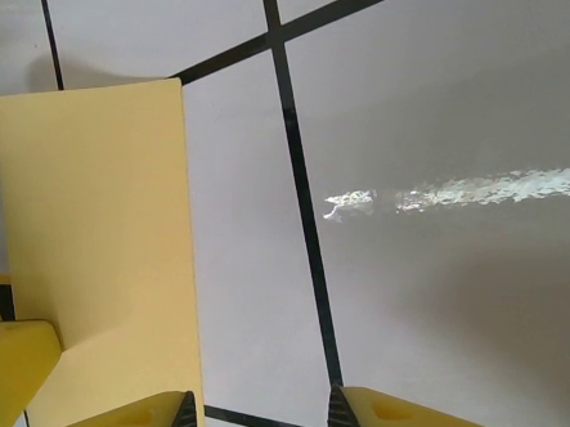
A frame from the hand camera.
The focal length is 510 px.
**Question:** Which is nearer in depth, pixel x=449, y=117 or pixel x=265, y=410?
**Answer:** pixel x=449, y=117

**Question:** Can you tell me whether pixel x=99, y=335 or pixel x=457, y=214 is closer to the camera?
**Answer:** pixel x=457, y=214

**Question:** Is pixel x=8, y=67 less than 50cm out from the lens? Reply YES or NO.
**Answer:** YES

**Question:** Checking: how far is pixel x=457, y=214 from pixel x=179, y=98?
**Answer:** 8.3cm

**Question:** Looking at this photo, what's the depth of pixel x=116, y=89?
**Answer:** 15.9cm

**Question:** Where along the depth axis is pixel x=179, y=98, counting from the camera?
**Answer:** 14.3cm

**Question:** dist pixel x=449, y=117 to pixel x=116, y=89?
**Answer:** 10.6cm

